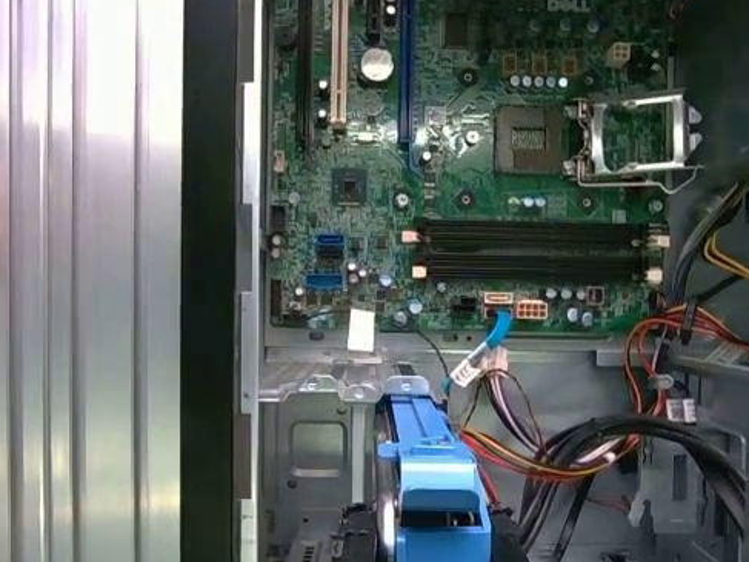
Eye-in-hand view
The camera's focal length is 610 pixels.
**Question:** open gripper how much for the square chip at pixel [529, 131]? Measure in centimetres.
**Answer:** 4.1 centimetres wide.

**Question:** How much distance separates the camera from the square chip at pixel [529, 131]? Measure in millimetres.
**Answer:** 380 millimetres from the camera.

